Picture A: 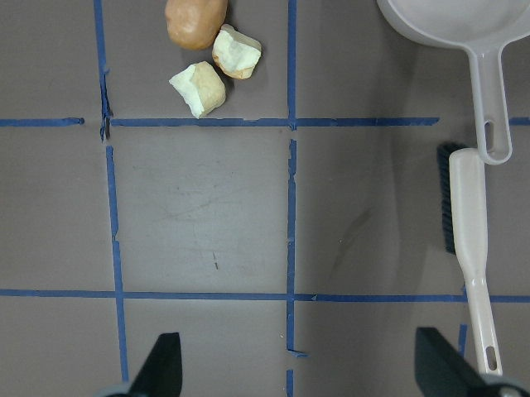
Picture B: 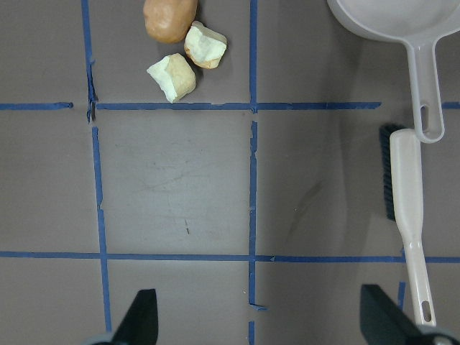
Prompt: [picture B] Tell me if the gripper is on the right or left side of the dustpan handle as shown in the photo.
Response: left

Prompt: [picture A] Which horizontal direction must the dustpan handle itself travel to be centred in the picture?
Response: left

